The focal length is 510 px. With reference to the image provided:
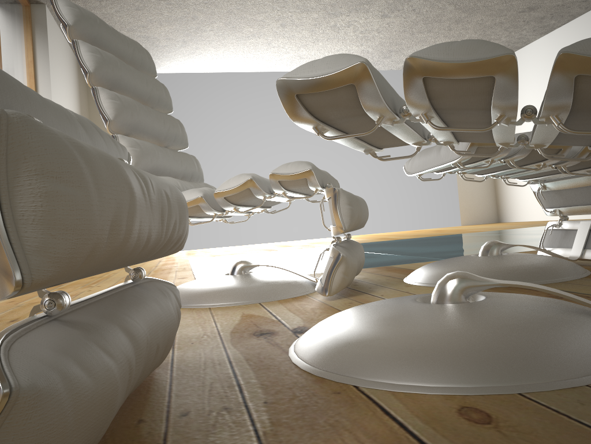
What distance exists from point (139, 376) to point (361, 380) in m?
0.27

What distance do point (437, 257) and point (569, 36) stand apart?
17.5ft

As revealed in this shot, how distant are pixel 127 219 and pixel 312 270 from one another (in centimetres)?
192

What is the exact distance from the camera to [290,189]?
1475 millimetres

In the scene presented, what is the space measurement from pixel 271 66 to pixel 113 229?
7.01 metres

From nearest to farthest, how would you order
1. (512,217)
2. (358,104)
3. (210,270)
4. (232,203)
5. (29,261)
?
(29,261), (358,104), (232,203), (210,270), (512,217)

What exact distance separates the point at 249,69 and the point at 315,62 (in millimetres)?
6765

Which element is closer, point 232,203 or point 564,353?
point 564,353

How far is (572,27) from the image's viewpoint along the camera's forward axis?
631 cm

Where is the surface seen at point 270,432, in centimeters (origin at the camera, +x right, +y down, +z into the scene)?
(-3, 23, 52)

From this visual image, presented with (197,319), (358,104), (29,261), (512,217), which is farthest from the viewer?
(512,217)

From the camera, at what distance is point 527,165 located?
5.06 ft

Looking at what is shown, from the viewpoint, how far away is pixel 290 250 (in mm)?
4546

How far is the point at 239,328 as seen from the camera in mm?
1085

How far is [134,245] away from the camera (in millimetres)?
497

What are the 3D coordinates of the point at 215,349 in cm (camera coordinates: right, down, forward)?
(-14, 25, 91)

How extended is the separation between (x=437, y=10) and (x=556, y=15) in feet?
5.24

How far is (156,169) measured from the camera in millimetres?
1613

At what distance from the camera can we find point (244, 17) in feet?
17.7

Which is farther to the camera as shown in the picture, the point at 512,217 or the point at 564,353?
the point at 512,217

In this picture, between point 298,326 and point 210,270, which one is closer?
point 298,326

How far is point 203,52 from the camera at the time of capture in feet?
20.8

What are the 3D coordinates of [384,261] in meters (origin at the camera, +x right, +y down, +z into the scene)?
(0.44, 0.27, 2.52)
